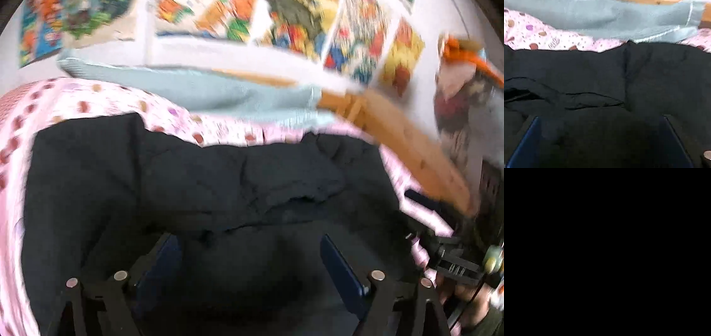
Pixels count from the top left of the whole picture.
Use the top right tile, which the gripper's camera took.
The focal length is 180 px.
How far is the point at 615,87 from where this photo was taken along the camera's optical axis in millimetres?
205

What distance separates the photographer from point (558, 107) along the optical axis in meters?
0.194

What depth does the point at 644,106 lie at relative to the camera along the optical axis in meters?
0.180

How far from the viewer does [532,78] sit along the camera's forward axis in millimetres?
210

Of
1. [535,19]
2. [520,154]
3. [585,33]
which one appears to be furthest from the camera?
[585,33]

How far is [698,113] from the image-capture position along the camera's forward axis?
162 millimetres

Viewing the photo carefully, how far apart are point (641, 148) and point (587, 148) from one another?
0.046 meters

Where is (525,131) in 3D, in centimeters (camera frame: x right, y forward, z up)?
(-4.4, 8.9, -2.6)

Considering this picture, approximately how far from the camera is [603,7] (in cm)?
45.9

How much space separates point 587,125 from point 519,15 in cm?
35.1

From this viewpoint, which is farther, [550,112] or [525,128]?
[550,112]

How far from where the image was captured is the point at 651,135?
0.157 metres

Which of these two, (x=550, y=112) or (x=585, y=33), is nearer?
(x=550, y=112)

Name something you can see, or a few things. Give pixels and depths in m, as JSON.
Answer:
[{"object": "black padded coat", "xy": [585, 77], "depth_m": 0.215}]

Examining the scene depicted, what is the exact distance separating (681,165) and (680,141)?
13 millimetres

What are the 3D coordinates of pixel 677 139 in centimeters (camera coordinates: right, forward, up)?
(3.6, 8.7, -2.9)

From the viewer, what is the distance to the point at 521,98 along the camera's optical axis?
205mm

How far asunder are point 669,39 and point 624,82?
0.625 feet
